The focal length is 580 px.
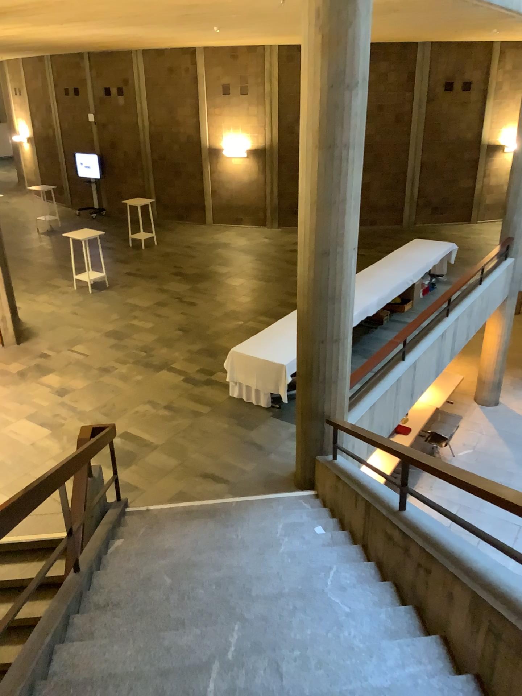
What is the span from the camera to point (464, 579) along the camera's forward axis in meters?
2.59

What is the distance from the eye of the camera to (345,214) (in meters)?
4.75

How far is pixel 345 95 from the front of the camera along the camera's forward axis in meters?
4.50

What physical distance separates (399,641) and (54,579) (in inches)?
79.4

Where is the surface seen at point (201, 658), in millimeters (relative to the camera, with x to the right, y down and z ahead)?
(-279, 1511, 2758)

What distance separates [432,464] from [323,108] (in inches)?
116

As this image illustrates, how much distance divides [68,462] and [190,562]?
1276mm

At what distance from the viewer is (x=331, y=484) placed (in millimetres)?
4840

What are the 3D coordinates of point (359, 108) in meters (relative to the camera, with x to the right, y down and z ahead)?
(0.79, -1.84, 4.61)

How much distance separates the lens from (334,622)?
3092 millimetres

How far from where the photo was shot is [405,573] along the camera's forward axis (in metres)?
3.30

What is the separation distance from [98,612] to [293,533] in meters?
1.74

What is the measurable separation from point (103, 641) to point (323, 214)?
3.43 m

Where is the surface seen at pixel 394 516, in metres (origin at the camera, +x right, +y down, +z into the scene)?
(0.81, 1.07, 3.51)

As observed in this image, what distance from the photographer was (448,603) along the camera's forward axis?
2723 millimetres

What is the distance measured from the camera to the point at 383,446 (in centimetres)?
342

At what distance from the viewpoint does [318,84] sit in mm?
4480
